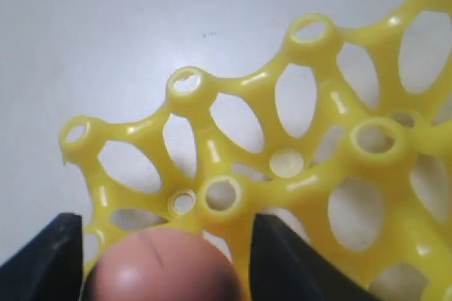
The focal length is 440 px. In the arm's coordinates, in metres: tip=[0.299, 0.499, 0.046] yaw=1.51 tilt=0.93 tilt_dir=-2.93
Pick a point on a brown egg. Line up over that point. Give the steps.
Brown egg: at (159, 294)
Spot straight below the gripper: (169, 244)
Offset right in the picture ~ 0.003 m
Offset up in the picture ~ -0.015 m
Picture right, in the arm's axes = (cos(yaw), sin(yaw)) = (cos(1.51), sin(1.51)) = (0.061, 0.998)
Picture up, in the arm's axes = (-sin(yaw), cos(yaw)) = (-0.998, 0.061)
Move = offset right * picture right + offset up * picture up = 0.003 * (0.061, 0.998) + (-0.015) * (-0.998, 0.061) = (0.015, 0.002) m
New position = tip + move = (0.299, 0.499) + (0.015, 0.002) = (0.314, 0.501) m
Distance to move = sqrt(0.015**2 + 0.002**2) = 0.015 m
Lined up before the move (within 0.02 m)? 0.015 < 0.02, so yes
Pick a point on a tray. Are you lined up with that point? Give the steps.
Tray: at (334, 173)
Spot straight below the gripper: (169, 244)
Offset right in the picture ~ 0.047 m
Offset up in the picture ~ 0.026 m
Picture right, in the arm's axes = (cos(yaw), sin(yaw)) = (cos(1.51), sin(1.51)) = (0.061, 0.998)
Picture up, in the arm's axes = (-sin(yaw), cos(yaw)) = (-0.998, 0.061)
Move = offset right * picture right + offset up * picture up = 0.047 * (0.061, 0.998) + 0.026 * (-0.998, 0.061) = (-0.023, 0.048) m
New position = tip + move = (0.299, 0.499) + (-0.023, 0.048) = (0.276, 0.547) m
Distance to move = sqrt((-0.023)**2 + 0.048**2) = 0.053 m
Lined up (within 0.02 m)? 0.053 >= 0.02, so no
